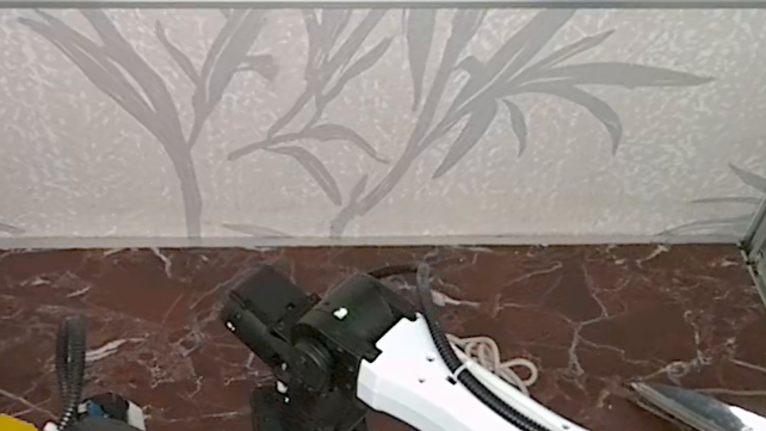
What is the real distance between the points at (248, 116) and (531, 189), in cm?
40.9
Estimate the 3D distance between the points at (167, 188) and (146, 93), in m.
0.156
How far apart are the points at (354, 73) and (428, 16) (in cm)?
11.2
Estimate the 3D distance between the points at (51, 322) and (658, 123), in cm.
83.5
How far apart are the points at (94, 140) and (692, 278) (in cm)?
83.2
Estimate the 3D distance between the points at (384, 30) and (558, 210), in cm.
39.3
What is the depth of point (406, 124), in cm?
114.0
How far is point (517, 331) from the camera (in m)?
1.144
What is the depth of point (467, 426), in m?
0.589
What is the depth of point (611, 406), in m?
1.076
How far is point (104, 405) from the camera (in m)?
0.704
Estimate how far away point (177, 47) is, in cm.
104.9
